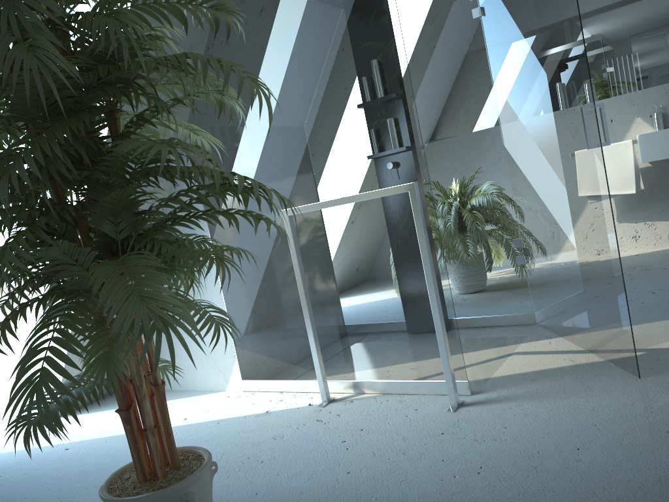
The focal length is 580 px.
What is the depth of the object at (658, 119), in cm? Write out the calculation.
Opposite edges: (656, 105), (659, 130)
Actual size ≈ 18.9 cm
Size in pixels = √((659 - 656)² + (130 - 105)²) = 25 px
Distance from the camera = focal length × actual size / size in pixels = 580 × 18.9 / 25 = 438.5 cm
